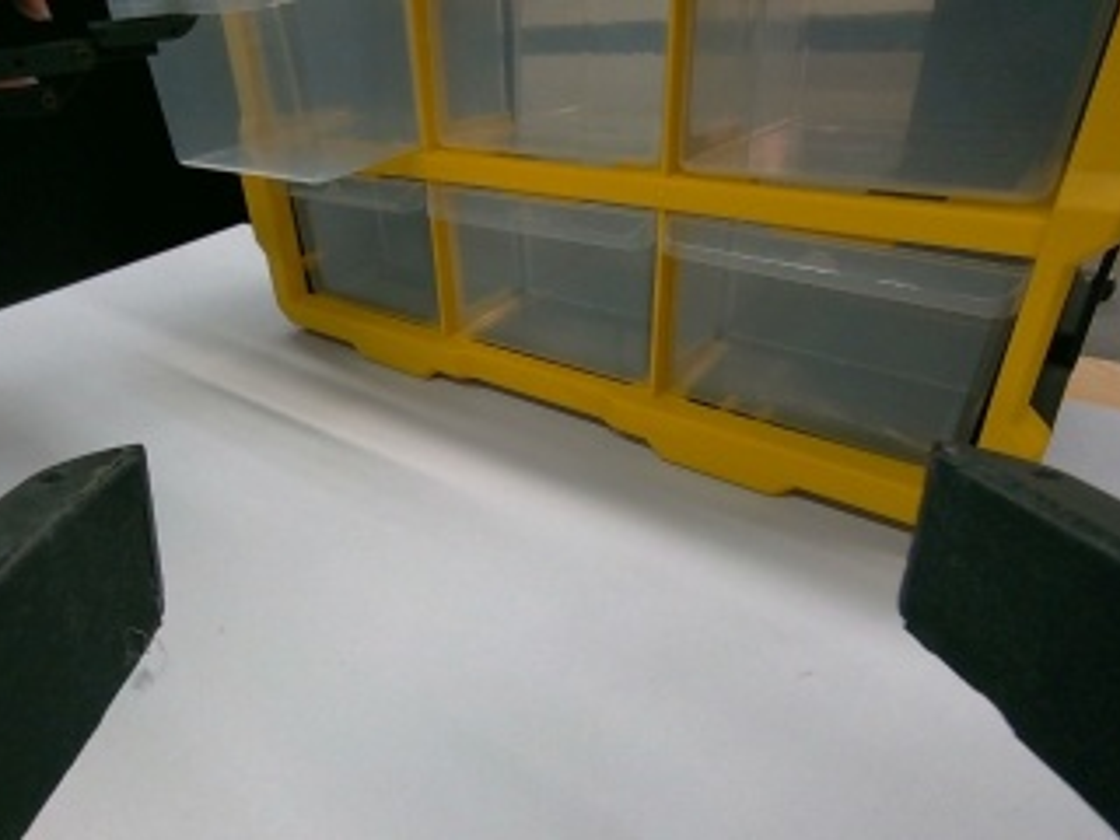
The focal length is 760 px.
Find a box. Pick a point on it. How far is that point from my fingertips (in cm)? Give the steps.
Where the fingertips would meet: at (520, 464), depth: about 11.2 cm
Box: at (841, 337), depth: about 27.4 cm
Ahead = object depth - fingertip depth = 27.4 - 11.2 = 16.2 cm
Right of the fingertips: about 12.9 cm
Down from the fingertips: about -3.6 cm
Straight-line distance = sqrt(ahead^2 + right^2 + down^2) = sqrt(16.2^2 + 12.9^2 + (-3.6)^2) = 21.0 cm
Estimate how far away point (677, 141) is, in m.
0.277
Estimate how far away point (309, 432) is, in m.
0.380
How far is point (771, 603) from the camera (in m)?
0.254
